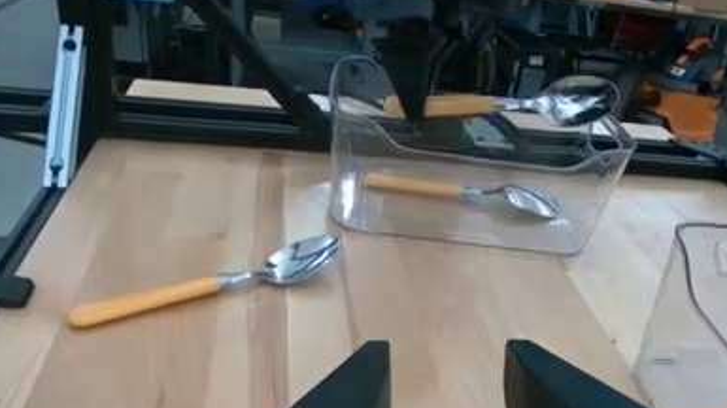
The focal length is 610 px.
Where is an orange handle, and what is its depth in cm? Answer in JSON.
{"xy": [91, 314], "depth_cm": 37.7}
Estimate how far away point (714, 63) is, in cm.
291.7
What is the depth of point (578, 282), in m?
0.498
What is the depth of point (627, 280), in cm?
50.9
